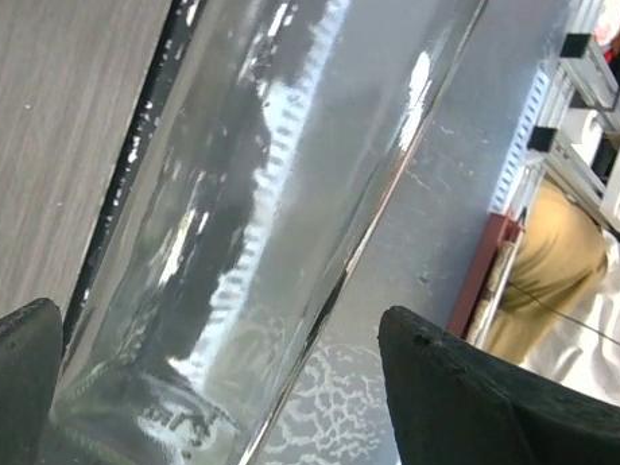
From the camera's viewpoint, the closer of the spot at <499, 57> and the spot at <514, 427> is the spot at <514, 427>.
The segment joining the spot at <564, 142> and the spot at <109, 28> has a length of 24.9in.
The spot at <109, 28> sits 11.5in from the camera.
The depth at the spot at <564, 142> is 30.3in.
Checking the spot at <481, 260> against the spot at <425, 171>, the farther from the camera turns out to be the spot at <481, 260>.
The depth at the spot at <506, 47> is 24.8in.
